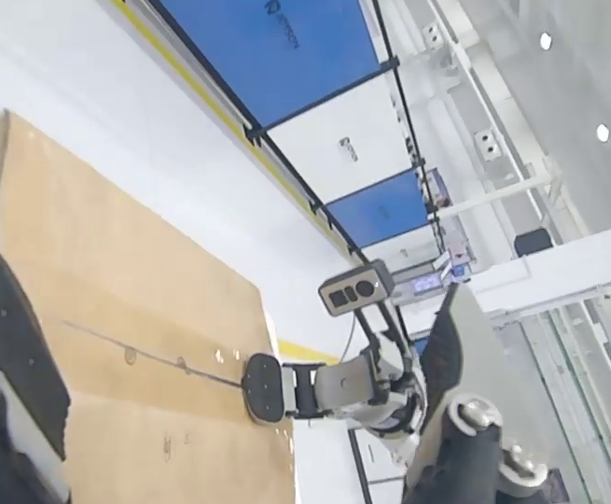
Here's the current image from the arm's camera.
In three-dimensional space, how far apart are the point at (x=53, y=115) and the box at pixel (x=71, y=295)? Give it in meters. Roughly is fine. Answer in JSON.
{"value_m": 1.4}
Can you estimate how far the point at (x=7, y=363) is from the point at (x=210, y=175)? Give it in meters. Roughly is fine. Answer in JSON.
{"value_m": 2.4}
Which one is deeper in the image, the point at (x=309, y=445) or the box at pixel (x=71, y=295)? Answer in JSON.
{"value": "point at (x=309, y=445)"}
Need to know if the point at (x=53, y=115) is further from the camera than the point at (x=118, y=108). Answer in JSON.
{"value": false}
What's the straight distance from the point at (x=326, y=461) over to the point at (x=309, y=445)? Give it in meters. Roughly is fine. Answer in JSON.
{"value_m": 0.2}
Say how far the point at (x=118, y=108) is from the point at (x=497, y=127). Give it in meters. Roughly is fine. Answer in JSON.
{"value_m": 5.8}
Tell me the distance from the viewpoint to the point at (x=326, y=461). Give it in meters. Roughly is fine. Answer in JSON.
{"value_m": 2.6}
